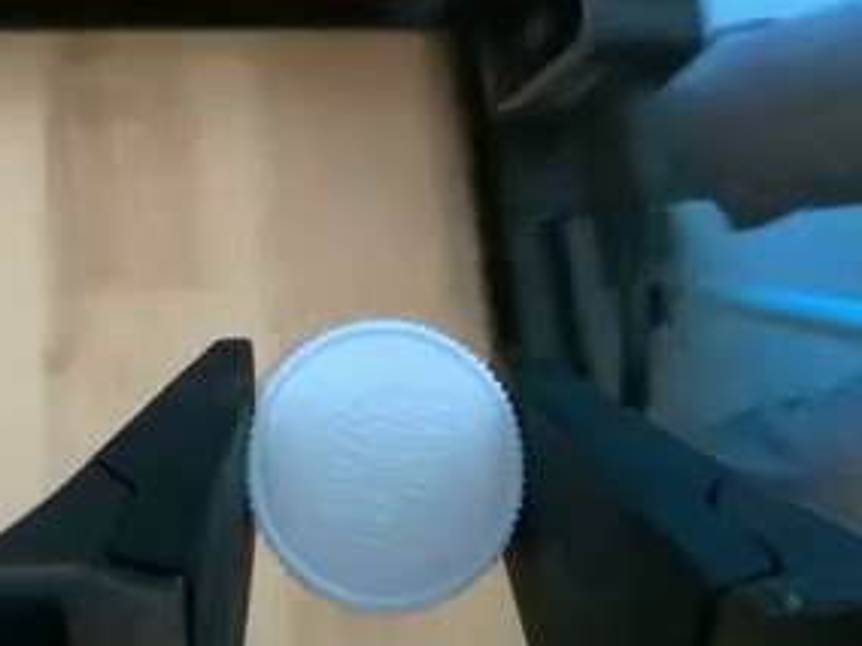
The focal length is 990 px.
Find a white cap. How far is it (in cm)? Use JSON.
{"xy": [383, 468], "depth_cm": 8.9}
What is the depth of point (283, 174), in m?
0.22
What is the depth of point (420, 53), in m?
0.24
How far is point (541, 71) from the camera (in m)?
0.20
